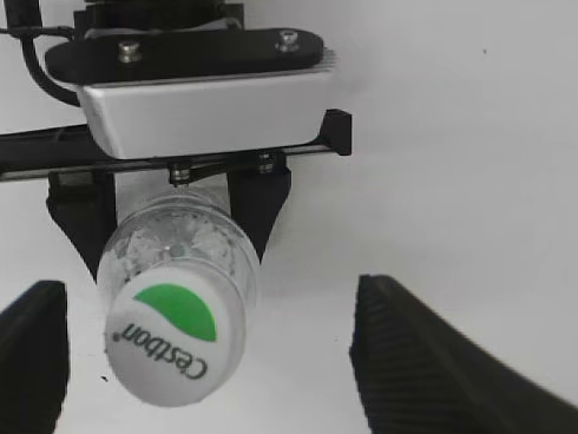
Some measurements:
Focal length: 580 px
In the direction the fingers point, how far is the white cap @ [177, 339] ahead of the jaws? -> 1 cm
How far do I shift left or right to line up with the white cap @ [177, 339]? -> left: 1 cm
